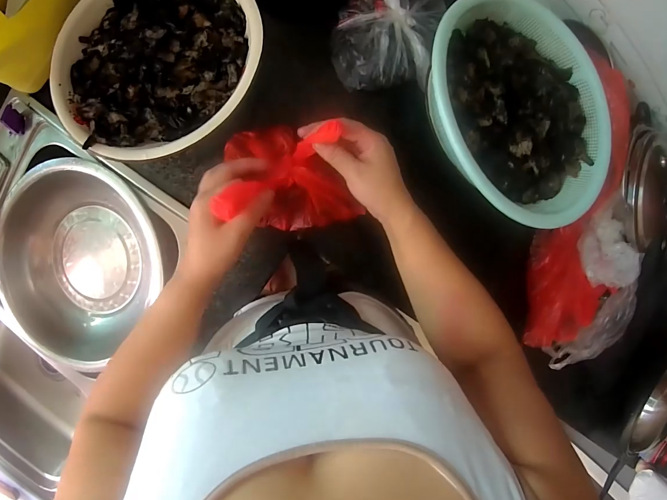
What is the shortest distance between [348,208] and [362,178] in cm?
9.6

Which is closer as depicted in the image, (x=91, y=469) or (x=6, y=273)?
(x=91, y=469)

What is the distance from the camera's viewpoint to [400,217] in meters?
0.348

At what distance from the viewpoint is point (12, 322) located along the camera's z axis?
1.299ft

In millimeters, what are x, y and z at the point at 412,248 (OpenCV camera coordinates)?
(79, -1, 355)

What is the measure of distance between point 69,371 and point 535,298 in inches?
29.21

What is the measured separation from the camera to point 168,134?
14.71 inches

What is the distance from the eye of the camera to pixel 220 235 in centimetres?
31.6

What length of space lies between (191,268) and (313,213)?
0.544ft

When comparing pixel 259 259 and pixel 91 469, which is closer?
pixel 91 469

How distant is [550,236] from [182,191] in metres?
0.560

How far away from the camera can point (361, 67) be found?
41.5cm

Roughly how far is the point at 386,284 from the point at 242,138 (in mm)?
263

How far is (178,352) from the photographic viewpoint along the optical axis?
0.333 metres

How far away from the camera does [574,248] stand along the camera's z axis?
475 millimetres

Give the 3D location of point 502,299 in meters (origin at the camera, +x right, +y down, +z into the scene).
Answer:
(0.340, 0.100, 0.659)

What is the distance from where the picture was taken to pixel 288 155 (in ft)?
1.285

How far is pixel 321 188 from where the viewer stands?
16.02 inches

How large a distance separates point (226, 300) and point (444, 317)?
283 mm

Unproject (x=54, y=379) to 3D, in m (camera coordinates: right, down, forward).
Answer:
(-0.610, 0.305, 0.586)
